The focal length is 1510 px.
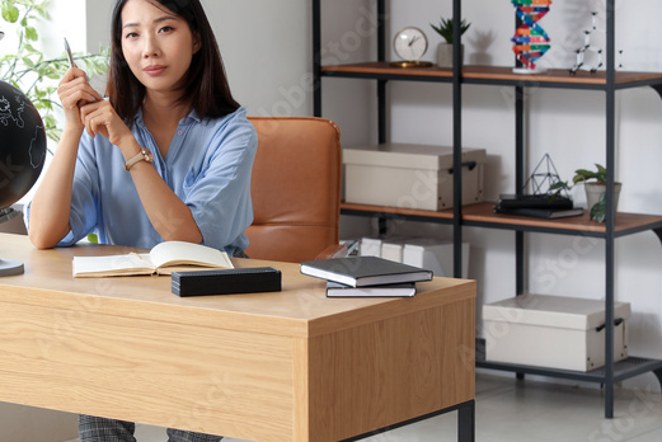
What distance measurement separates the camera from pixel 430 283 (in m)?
2.67

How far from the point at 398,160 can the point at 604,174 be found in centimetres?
68

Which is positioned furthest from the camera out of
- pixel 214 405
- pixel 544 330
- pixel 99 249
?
pixel 544 330

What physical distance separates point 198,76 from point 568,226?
6.59 ft

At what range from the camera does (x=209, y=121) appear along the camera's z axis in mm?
3129

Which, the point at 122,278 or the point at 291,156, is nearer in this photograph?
the point at 122,278

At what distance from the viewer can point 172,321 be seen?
98.8 inches

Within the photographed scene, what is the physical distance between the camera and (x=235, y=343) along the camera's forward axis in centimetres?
245

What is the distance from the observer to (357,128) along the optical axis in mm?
5569

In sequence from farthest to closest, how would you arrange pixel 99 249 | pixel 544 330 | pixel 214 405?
pixel 544 330, pixel 99 249, pixel 214 405

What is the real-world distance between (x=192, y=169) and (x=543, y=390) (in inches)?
92.2

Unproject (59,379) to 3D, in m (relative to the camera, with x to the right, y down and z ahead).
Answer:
(-0.48, 0.28, 2.64)

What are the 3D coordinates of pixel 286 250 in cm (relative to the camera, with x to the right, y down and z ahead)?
(-10, 7, 352)

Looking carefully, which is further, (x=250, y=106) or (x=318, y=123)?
(x=250, y=106)

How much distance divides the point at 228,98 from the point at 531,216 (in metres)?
2.02

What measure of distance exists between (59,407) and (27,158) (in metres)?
0.47

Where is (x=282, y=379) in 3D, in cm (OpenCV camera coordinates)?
(-8, 25, 240)

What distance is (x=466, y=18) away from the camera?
5374 mm

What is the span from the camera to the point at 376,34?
553 centimetres

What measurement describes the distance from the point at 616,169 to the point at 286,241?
6.37 feet

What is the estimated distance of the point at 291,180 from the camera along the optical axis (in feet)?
11.6

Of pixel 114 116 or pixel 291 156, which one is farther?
pixel 291 156

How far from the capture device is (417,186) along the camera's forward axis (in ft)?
16.8
